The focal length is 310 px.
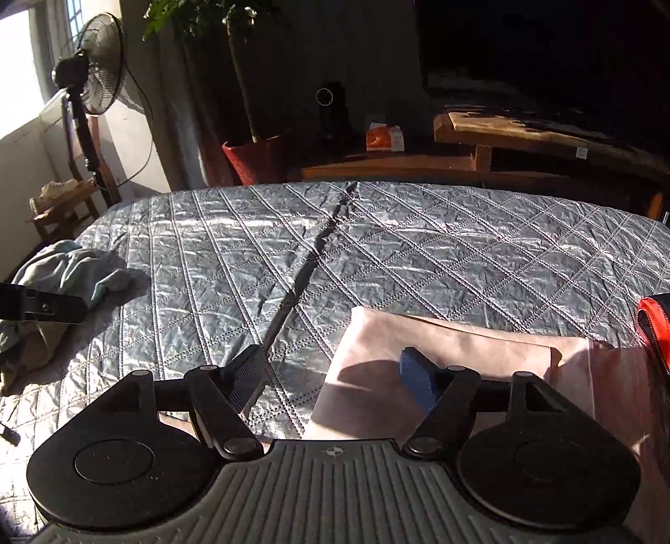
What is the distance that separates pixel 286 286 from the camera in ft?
1.04

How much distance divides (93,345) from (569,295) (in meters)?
0.53

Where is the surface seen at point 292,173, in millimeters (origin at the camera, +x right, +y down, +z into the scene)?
(-136, -351, 973)

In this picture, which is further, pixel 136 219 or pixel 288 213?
pixel 136 219

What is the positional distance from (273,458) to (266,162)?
3.413 ft

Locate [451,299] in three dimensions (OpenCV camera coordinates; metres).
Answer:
(0.110, 0.017, 0.278)

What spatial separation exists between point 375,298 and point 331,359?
7.7 centimetres

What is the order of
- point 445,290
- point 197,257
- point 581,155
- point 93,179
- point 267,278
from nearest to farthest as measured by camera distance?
point 445,290 < point 267,278 < point 197,257 < point 581,155 < point 93,179

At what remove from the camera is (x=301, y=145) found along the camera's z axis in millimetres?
1041

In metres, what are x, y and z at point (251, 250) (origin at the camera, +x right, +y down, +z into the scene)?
(-0.105, -0.039, 0.386)

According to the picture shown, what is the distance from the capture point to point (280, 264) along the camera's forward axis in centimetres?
35.4

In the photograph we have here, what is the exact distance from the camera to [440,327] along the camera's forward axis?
0.24m

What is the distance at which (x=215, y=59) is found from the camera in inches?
33.10

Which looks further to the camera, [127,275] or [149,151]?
[149,151]

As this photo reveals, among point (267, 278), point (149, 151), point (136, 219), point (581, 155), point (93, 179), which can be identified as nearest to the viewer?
point (267, 278)

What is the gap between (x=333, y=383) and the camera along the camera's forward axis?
0.677ft

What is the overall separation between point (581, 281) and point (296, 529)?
0.36m

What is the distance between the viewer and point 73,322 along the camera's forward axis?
0.15 m

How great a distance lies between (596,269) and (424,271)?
0.22m

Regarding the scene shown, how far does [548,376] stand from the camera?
186mm

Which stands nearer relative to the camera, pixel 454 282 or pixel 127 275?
pixel 454 282

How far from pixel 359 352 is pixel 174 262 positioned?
30.6 centimetres

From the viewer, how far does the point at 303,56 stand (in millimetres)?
866
